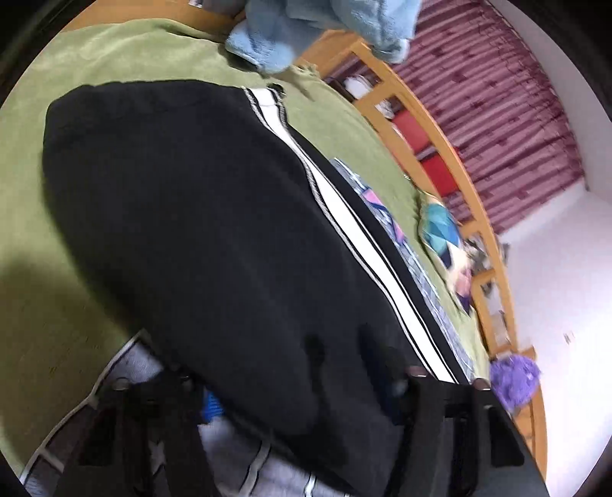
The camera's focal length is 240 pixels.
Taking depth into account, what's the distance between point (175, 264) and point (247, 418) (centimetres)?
6.8
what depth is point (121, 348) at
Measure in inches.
2.6
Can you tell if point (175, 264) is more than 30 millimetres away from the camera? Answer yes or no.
yes
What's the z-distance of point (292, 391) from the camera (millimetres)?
88
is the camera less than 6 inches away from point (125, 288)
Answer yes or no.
yes
